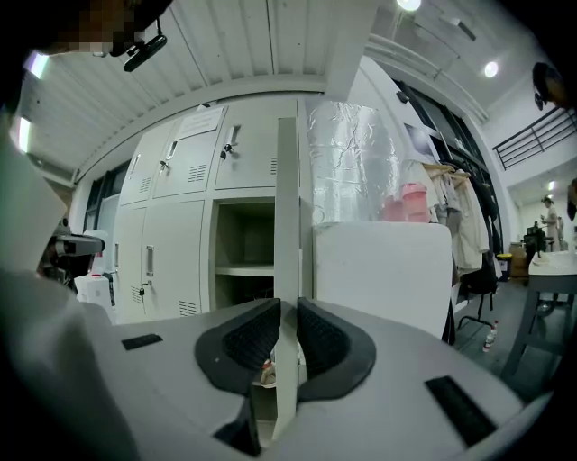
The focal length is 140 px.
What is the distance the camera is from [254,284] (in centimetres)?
54.3

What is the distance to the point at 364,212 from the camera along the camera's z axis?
0.434m

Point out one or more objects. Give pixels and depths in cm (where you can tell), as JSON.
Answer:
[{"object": "ribbed metal ceiling", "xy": [226, 55]}, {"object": "foil-wrapped duct", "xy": [361, 154], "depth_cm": 47.5}, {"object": "locker door", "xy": [287, 208], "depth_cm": 12.2}, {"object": "railed gallery", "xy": [532, 145]}, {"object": "table", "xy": [552, 264]}, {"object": "office chair", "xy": [477, 282]}]

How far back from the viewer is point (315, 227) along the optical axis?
1.052 ft

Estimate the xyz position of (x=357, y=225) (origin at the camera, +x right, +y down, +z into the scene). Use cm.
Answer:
(16.3, -1.3, 30.4)

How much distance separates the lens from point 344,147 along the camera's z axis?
462mm

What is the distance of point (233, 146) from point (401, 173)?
71.2 cm

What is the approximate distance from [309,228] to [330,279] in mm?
140

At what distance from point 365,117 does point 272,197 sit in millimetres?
654

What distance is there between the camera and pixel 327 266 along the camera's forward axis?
0.293 metres

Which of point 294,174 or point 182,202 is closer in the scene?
point 294,174

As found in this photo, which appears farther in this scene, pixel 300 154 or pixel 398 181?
pixel 398 181

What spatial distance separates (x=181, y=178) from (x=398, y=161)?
911mm

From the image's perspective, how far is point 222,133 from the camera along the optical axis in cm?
41.0

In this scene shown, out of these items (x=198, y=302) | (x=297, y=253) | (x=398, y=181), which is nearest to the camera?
(x=297, y=253)

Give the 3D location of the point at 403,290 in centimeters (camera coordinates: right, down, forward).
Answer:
(30.4, 15.8, 28.3)

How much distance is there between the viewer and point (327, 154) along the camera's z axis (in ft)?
1.393

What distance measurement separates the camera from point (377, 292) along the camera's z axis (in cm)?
28.4
